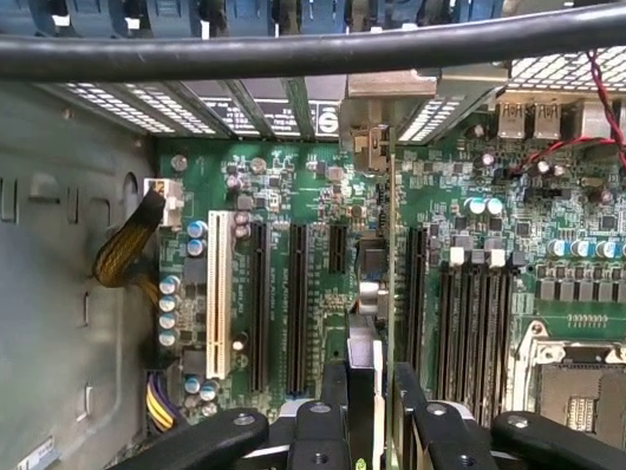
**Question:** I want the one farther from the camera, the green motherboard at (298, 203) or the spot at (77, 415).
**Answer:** green motherboard at (298, 203)

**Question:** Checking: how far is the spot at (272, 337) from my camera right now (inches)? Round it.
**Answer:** 10

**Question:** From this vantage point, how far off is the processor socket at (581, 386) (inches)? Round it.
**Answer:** 9

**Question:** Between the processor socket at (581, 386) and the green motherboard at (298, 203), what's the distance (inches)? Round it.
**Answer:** 7

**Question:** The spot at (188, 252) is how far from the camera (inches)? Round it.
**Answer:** 10

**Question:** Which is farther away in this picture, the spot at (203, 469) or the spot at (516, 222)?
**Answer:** spot at (516, 222)

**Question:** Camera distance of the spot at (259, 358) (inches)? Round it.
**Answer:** 10

